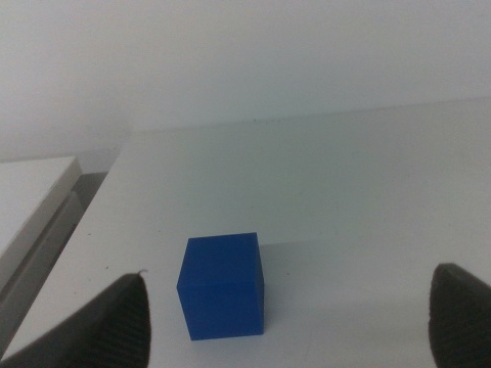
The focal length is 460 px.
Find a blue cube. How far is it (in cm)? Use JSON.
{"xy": [220, 287], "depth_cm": 28.8}
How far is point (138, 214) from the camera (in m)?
0.462
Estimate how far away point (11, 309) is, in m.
0.411
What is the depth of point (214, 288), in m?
0.288
